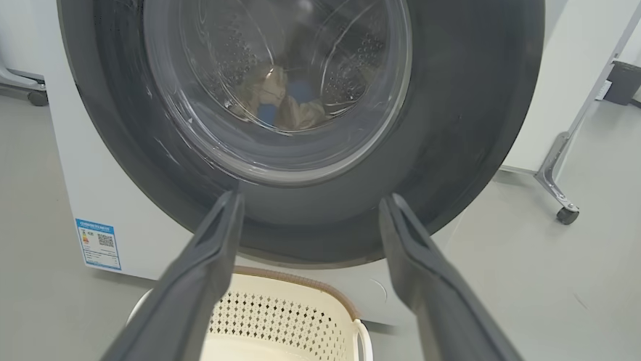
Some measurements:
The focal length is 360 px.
Measured from the camera, the spot at (611,128) sits behind the spot at (111,32) by 1779 mm.
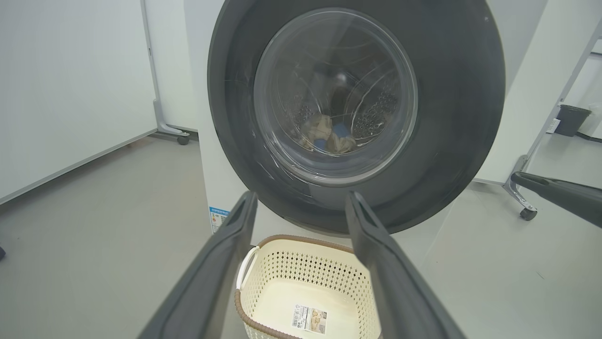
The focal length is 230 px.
Measured from the camera, the spot at (458,265) sits behind the spot at (211,150) by 156 mm.
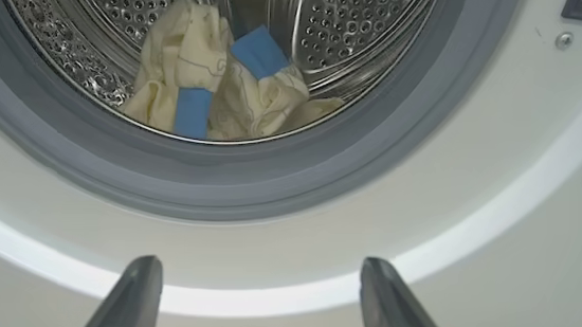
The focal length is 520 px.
Measured from the camera, the clothes at (218,88) sits behind the grey gasket at (91,156) by 110 mm.
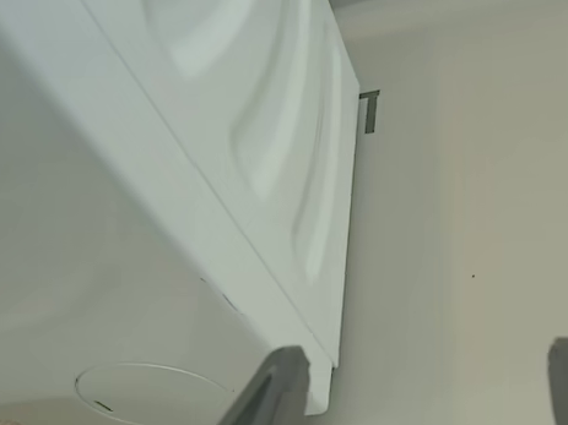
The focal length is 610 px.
Measured from the camera, the spot at (302,127) sits behind the washing machine at (76,151) by 221 mm.
